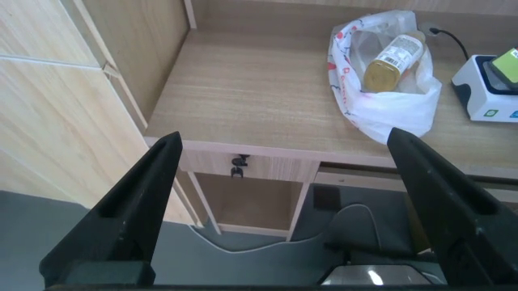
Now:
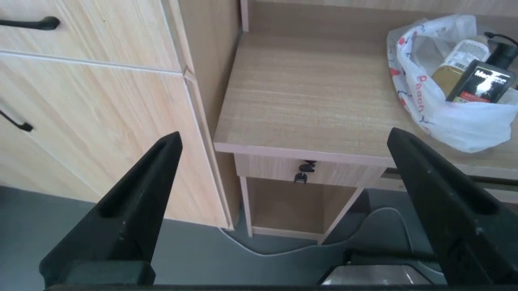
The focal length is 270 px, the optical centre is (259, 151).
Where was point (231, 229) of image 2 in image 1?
[201, 226]
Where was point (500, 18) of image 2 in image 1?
[447, 15]
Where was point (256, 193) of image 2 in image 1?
[224, 191]
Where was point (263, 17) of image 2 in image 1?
[213, 14]
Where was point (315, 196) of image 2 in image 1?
[283, 193]
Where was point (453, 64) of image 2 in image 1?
[383, 58]
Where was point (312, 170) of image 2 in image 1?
[245, 164]
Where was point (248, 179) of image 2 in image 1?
[197, 174]
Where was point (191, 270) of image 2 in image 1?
[159, 267]
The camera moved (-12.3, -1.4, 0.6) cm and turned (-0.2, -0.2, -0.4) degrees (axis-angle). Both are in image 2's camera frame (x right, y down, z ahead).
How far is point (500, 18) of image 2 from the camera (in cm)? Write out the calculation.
Same point in image 1: (447, 15)
Lens distortion: small
With the camera's turn undone = (447, 15) rotated by (0.2, 0.2, 0.4) degrees = (450, 15)
Shift in x = 450 - 500 = -50 px
Pixels from centre = 450 - 259 = 191 px
Depth = (focal length · move right - pixels from centre · move ahead) / shift = (270 · (-12.3) - 191 · 0.6) / (-50) = (-3321 - 114.6) / (-50) = -3435.6 / (-50) = 68.7 cm
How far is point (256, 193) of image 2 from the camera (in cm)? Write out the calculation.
Same point in image 1: (224, 191)
Lens distortion: small
With the camera's turn undone = (224, 191) rotated by (0.2, 0.2, 0.4) degrees = (225, 190)
Shift in x = 225 - 256 = -31 px
Pixels from centre = 225 - 259 = -34 px
Depth = (focal length · move right - pixels from centre · move ahead) / shift = (270 · (-12.3) - (-34) · 0.6) / (-31) = (-3321 - (-20.4)) / (-31) = -3300.6 / (-31) = 106.5 cm
